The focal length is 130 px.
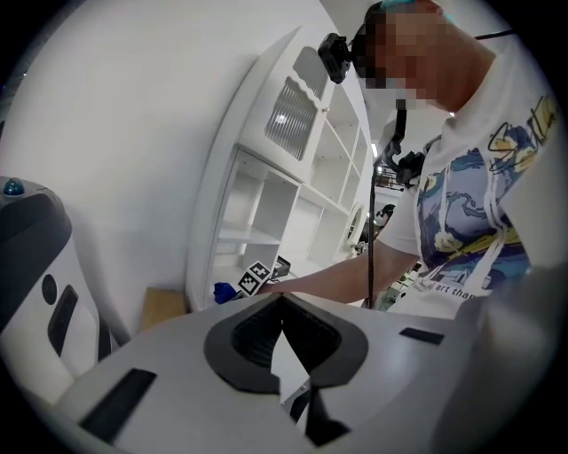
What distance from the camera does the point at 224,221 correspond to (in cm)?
56.3

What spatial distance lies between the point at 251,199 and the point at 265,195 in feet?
0.25

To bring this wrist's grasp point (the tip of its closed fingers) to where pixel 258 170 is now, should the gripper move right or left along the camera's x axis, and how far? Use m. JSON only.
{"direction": "left", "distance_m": 0.087}

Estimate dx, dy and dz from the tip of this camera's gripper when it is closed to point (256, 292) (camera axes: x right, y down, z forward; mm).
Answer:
(-79, 132, 243)

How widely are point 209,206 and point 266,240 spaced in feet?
0.75

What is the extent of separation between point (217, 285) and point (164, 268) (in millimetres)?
268

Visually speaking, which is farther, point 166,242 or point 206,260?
point 166,242

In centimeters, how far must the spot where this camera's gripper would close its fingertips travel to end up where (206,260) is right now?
32.9

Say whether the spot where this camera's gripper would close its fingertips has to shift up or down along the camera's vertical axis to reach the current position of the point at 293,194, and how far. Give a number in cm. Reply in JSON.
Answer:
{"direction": "up", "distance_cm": 17.9}

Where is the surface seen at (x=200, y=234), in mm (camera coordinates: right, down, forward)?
(-261, 24, 387)

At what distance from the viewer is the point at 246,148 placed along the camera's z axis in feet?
0.99

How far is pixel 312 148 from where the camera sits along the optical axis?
0.46 m

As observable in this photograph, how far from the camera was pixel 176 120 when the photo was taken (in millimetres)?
327

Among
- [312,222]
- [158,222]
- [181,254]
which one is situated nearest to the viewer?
[158,222]

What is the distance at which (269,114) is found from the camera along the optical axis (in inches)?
11.96

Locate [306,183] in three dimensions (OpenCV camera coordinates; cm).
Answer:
(9.6, -17.0, 51.1)

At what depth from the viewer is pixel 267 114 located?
30.1 centimetres

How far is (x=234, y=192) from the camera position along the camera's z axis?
22.30 inches

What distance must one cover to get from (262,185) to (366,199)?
1.94 metres

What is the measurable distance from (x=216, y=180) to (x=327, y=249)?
98.0 centimetres

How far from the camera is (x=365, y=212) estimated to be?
6.739 feet

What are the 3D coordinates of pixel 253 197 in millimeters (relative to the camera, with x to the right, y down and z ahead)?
(-141, -145, 637)

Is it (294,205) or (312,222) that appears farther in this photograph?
(312,222)

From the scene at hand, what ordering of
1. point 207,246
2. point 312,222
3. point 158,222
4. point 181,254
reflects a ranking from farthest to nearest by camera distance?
1. point 312,222
2. point 181,254
3. point 158,222
4. point 207,246

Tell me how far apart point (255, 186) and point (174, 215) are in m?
0.37

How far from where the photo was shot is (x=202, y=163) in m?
0.44
